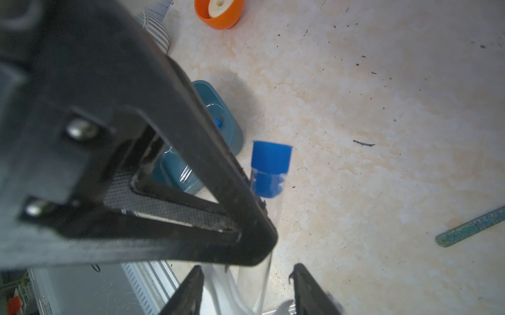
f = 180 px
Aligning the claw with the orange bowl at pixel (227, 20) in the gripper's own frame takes 4.7 cm to the left and 17.5 cm up.
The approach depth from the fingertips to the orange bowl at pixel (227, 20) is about 37.1 cm.
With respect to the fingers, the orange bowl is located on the left.
